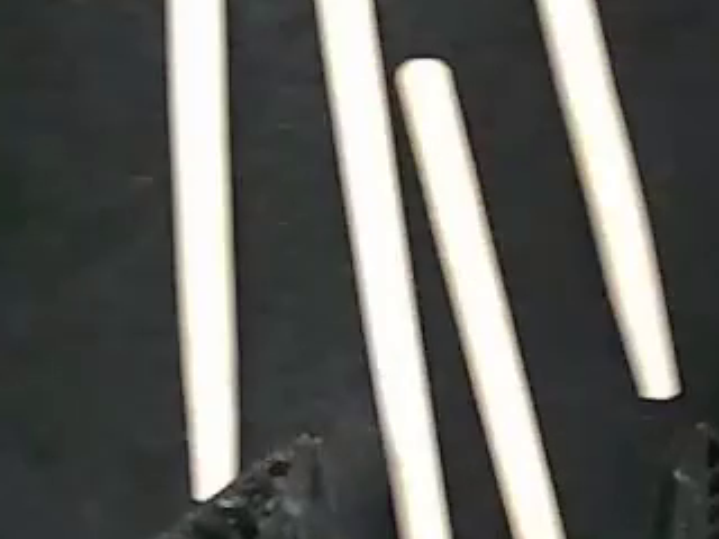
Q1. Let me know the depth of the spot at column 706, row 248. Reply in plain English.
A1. That's 15.5 centimetres.

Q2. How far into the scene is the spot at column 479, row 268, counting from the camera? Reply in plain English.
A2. About 15.0 centimetres from the camera.

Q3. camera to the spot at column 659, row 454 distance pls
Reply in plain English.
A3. Close to 16.0 centimetres.

